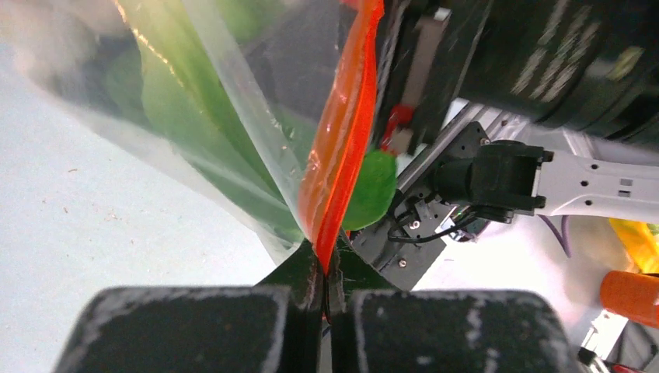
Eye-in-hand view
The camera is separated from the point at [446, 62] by 106 millimetres.
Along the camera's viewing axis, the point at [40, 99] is 296 millimetres out.
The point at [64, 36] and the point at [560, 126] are 382 millimetres apart.
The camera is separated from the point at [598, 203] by 315 millimetres.
